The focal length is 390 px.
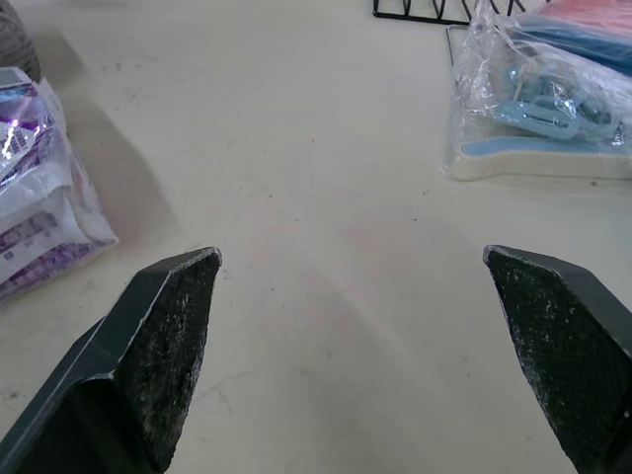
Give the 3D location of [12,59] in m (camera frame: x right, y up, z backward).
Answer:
(-0.167, 0.096, -0.207)

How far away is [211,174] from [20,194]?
0.304 feet

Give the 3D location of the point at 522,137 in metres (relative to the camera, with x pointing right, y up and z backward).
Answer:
(0.114, 0.055, -0.214)

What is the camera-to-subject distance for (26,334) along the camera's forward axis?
0.14 m

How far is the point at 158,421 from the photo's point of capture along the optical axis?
2.54 inches

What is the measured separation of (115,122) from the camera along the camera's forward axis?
235mm

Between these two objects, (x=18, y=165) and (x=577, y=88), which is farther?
(x=577, y=88)

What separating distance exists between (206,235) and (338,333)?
77mm

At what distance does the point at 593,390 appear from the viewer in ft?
0.21

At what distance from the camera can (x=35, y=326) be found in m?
0.15

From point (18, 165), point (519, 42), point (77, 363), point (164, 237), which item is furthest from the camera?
point (519, 42)

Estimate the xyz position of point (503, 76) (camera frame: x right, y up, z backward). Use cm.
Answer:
(10.7, 9.3, -22.1)

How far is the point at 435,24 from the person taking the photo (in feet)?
1.19

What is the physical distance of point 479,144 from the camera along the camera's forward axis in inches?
8.34

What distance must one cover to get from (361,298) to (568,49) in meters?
0.21

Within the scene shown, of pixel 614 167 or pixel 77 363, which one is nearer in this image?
pixel 77 363

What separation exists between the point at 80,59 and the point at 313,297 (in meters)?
0.26

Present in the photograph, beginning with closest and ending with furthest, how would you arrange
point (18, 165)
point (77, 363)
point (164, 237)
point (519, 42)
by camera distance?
1. point (77, 363)
2. point (18, 165)
3. point (164, 237)
4. point (519, 42)

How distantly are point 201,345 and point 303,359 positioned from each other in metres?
0.06

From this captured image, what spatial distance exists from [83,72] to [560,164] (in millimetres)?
319

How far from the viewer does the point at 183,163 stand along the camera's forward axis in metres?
0.21

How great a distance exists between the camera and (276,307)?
6.23 inches

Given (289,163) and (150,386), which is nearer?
(150,386)
